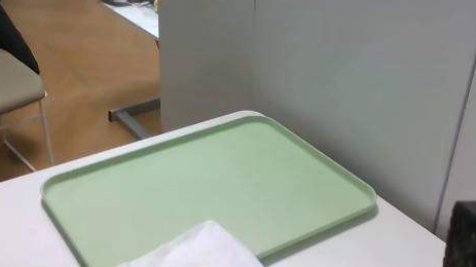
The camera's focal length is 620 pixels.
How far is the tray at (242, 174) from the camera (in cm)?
78.3
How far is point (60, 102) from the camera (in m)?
2.426
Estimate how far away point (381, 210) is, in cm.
72.6
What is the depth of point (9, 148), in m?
2.015
